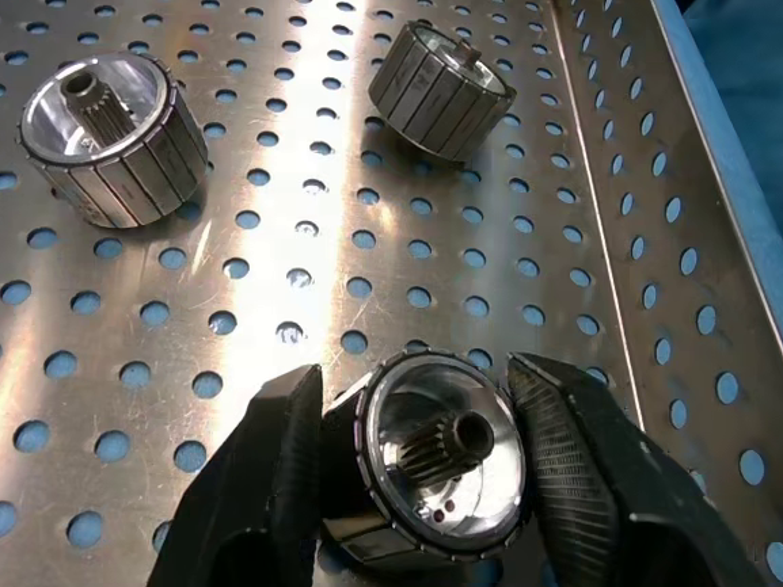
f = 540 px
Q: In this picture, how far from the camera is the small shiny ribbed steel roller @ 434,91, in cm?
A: 14.4
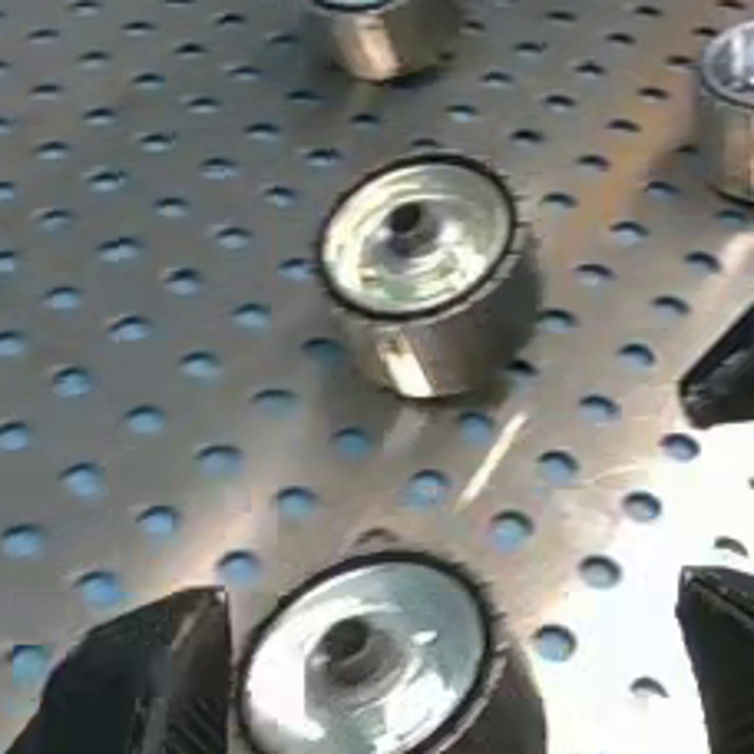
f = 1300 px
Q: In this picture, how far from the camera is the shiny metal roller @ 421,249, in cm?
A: 21.6
